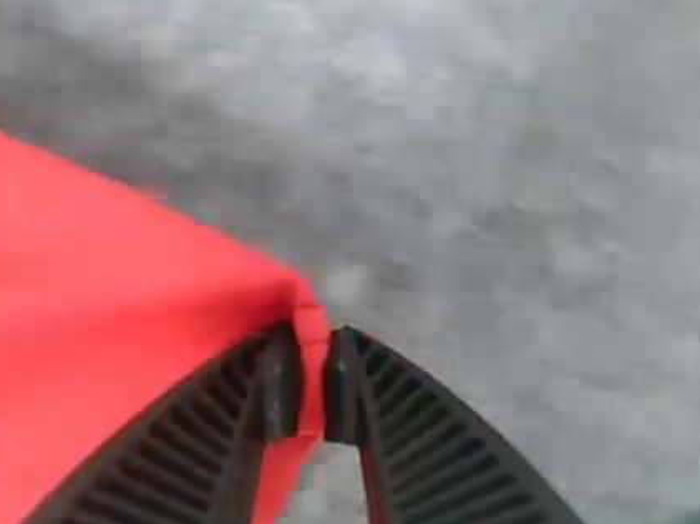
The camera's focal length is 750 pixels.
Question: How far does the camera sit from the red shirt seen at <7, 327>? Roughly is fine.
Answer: About 14cm from the camera.

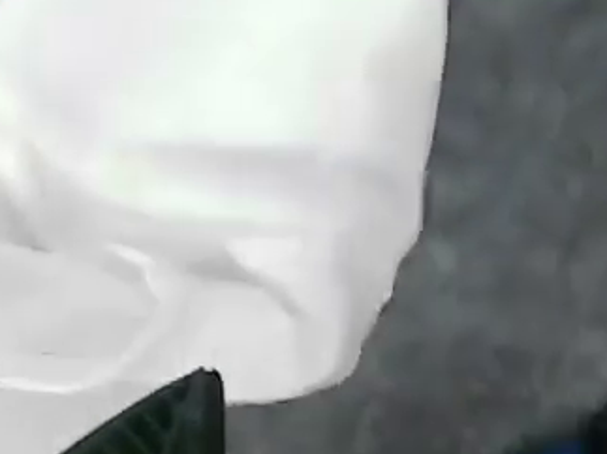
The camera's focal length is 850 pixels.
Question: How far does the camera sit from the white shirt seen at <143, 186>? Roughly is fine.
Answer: About 20cm from the camera.

